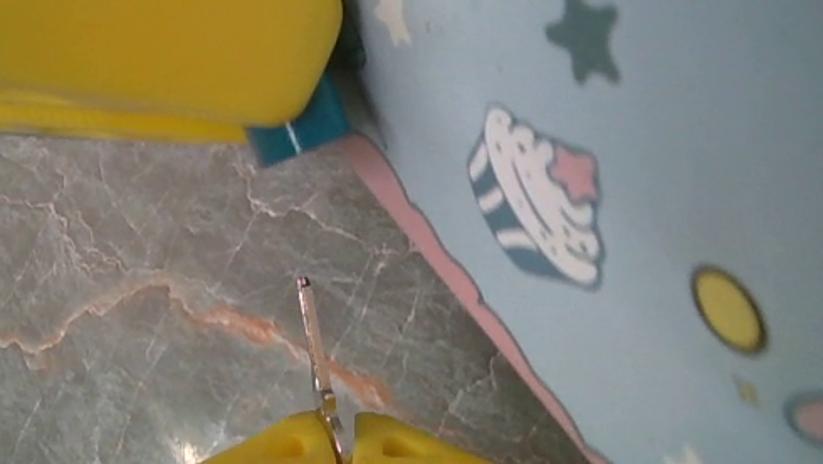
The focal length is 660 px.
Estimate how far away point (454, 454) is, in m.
0.08
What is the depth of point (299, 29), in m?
0.07
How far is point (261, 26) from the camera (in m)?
0.06
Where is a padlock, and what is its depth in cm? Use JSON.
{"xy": [303, 126], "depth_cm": 7.2}
